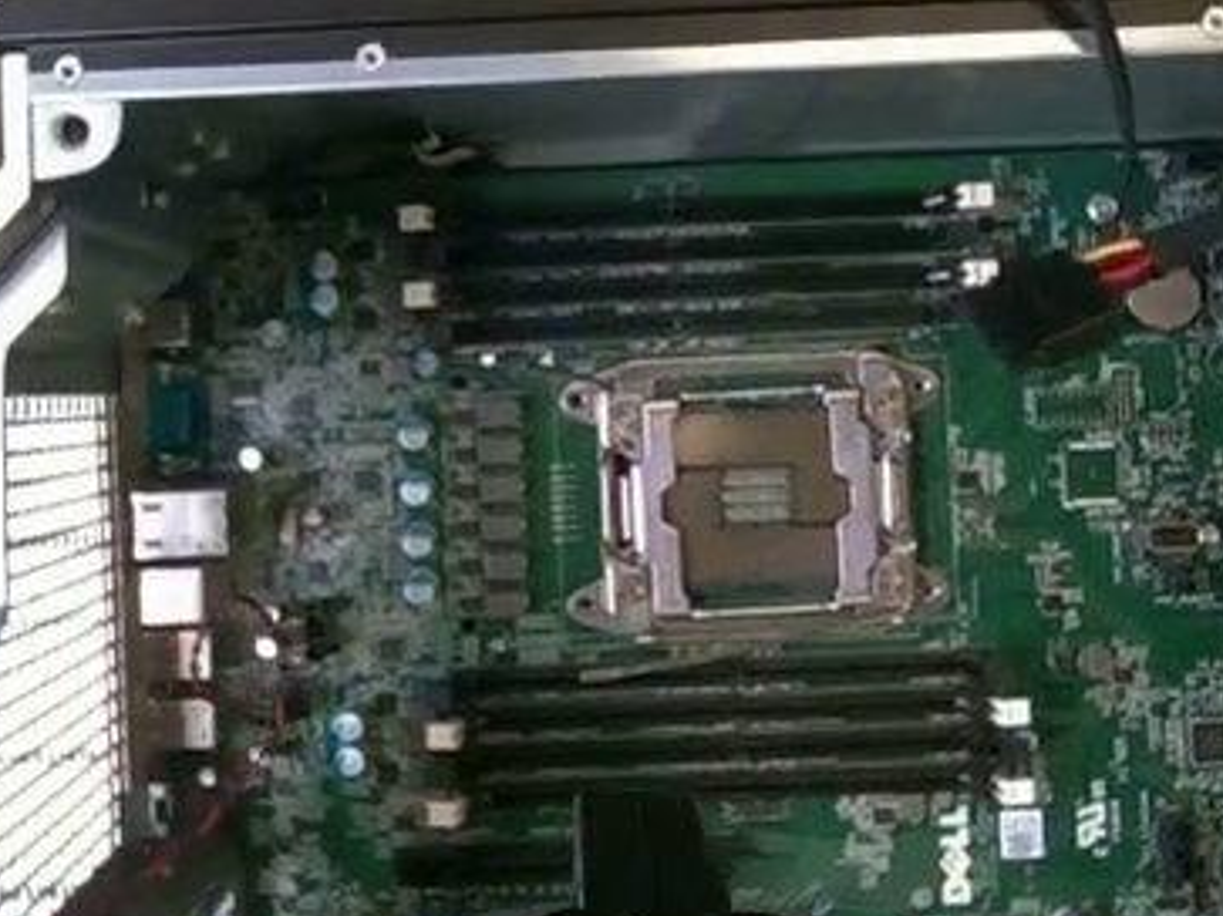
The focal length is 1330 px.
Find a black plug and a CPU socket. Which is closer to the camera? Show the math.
Black plug: at (1052, 301), depth ≈ 23.0 cm
CPU socket: at (759, 493), depth ≈ 36.1 cm
Comparison: 23.0 < 36.1
Closer: black plug
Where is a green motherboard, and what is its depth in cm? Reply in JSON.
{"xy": [1083, 516], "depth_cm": 36.1}
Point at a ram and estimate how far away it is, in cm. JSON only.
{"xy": [695, 277], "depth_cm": 36.4}
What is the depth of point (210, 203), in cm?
37.0
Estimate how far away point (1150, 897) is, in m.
0.356
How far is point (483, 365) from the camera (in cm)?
36.6
